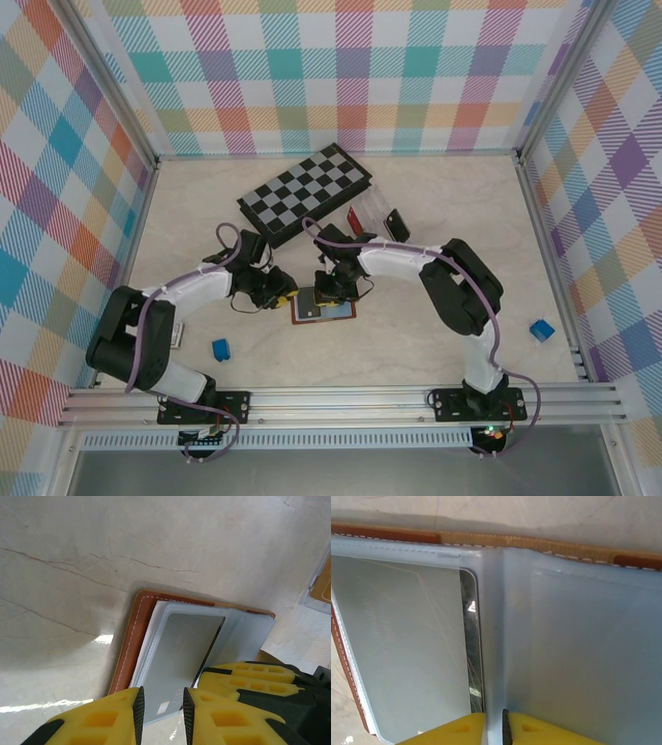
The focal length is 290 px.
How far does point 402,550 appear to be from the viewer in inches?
2.96

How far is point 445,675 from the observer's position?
0.091 m

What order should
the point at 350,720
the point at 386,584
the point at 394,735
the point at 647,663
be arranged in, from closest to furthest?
the point at 647,663, the point at 386,584, the point at 394,735, the point at 350,720

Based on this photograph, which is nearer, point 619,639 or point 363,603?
point 619,639

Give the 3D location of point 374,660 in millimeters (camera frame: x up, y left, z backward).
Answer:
(-15, 45, -104)

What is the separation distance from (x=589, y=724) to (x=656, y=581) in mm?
42

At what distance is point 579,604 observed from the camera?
6.4 cm

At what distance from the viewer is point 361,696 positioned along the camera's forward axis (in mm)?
122

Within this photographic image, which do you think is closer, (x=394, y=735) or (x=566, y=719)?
(x=566, y=719)

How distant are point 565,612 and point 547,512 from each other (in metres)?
0.023

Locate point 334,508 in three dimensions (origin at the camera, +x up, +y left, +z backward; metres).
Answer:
(0.037, 0.053, -0.092)

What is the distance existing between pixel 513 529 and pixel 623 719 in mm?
53

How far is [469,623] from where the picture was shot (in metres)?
0.077

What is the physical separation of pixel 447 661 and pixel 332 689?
110 mm

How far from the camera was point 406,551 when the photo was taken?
75 millimetres

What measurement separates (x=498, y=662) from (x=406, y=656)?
34 mm

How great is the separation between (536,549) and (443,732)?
0.052m

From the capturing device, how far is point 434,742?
0.070 meters

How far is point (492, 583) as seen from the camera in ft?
0.228

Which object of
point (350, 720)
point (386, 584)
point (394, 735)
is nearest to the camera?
point (386, 584)

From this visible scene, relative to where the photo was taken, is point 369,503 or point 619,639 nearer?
point 619,639

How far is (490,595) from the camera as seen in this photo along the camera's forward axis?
7.1cm

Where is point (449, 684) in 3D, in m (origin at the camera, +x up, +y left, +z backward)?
(-0.021, 0.015, -0.092)
